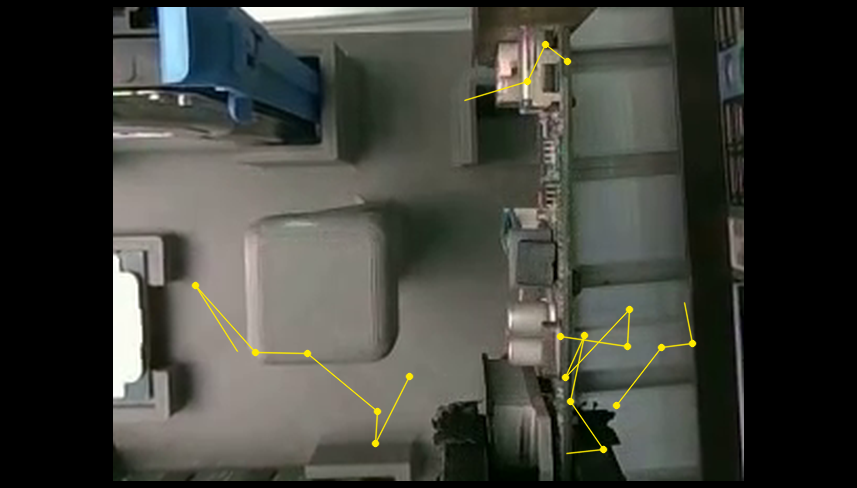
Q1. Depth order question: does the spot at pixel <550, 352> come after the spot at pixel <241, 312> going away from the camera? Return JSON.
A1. {"value": false}

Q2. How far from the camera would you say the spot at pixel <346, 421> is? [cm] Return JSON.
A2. {"value_cm": 30.5}

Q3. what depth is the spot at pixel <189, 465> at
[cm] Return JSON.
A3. {"value_cm": 30.9}

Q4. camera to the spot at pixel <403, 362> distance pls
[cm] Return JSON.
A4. {"value_cm": 30.3}

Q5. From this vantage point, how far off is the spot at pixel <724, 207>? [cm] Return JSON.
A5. {"value_cm": 28.0}

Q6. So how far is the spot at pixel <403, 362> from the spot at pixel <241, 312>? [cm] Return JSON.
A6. {"value_cm": 6.1}

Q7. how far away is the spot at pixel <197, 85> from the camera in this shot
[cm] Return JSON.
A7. {"value_cm": 15.2}

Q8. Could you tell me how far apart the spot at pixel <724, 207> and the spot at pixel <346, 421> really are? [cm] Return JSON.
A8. {"value_cm": 15.4}

